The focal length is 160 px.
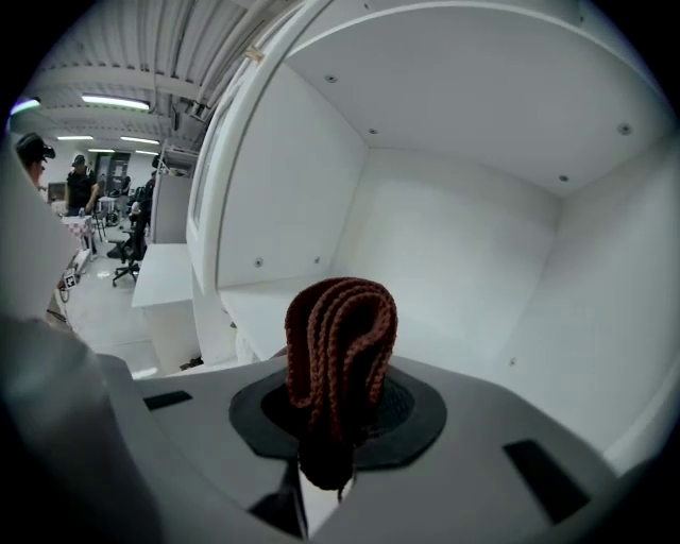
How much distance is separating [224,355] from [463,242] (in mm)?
868

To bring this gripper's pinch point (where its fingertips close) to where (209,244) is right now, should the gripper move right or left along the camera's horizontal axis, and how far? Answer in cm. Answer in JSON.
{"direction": "left", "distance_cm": 15.3}

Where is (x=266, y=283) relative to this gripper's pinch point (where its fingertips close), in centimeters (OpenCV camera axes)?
(-10.9, -3.2, 12.8)

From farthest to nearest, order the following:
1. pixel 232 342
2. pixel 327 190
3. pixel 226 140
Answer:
pixel 232 342
pixel 327 190
pixel 226 140

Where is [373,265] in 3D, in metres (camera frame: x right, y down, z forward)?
(0.065, -0.010, 0.320)

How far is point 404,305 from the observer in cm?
28.8

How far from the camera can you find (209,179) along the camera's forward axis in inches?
5.62

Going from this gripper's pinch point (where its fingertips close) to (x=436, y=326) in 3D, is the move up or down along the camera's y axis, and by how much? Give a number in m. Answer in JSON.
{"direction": "down", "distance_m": 0.050}

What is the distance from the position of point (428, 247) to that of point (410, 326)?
149 millimetres

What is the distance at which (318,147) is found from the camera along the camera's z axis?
0.687ft

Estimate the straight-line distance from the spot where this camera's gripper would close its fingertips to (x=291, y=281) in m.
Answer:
0.184

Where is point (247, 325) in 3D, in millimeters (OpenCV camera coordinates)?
(-100, 60, 152)

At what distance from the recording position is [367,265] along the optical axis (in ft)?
1.069

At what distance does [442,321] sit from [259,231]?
1.079 feet

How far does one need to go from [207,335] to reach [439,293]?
717mm

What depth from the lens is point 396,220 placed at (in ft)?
0.952

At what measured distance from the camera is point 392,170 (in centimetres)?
28.2

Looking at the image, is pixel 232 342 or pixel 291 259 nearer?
pixel 291 259

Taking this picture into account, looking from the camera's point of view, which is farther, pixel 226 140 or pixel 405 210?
pixel 405 210

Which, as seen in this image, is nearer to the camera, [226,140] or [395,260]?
[226,140]

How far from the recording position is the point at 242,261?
201mm

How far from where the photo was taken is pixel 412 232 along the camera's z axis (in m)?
0.277

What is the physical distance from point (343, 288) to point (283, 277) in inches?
8.25

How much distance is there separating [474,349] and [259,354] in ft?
1.078

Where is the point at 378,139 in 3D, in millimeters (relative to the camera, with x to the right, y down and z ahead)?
(74, -257, 262)

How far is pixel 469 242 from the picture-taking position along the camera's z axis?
0.746ft

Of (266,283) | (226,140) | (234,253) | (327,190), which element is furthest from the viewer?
(327,190)
